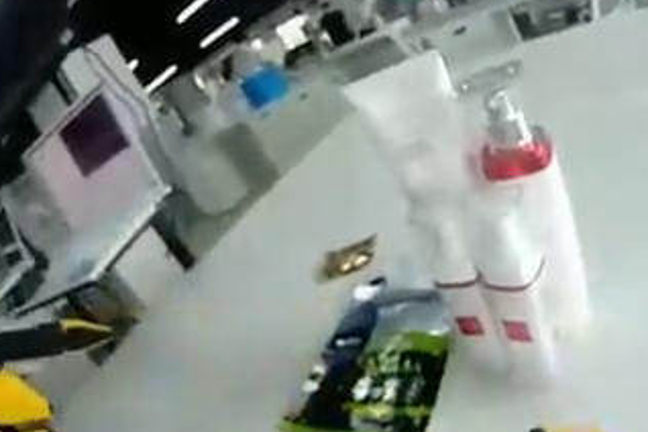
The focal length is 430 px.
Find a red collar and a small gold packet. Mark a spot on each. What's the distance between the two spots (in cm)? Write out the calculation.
Red collar: pixel (516, 162), depth: about 18.8 cm
Small gold packet: pixel (349, 255), depth: about 48.5 cm
Offset in the image plane: about 6.6 cm
Depth offset = 48.5 - 18.8 = 29.7 cm
Straight-line distance = sqrt(offset in the image plane^2 + depth offset^2) = sqrt(6.6^2 + 29.7^2) = 30.4 cm
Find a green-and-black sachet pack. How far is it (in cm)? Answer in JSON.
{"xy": [378, 384], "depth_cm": 29.3}
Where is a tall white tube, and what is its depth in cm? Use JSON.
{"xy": [410, 143], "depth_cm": 22.8}
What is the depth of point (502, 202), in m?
0.18
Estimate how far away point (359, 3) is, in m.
4.29
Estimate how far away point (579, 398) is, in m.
0.19
